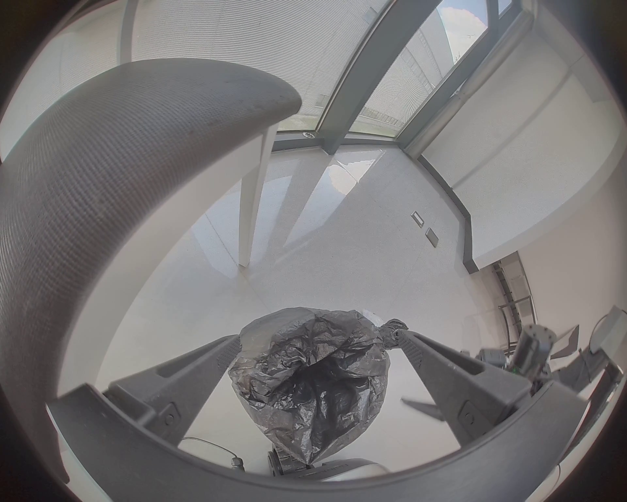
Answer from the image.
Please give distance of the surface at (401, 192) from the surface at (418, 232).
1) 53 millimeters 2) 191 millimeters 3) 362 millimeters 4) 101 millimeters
3) 362 millimeters
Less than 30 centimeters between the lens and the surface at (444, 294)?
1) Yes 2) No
2) No
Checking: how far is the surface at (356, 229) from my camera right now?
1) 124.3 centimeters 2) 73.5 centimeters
2) 73.5 centimeters
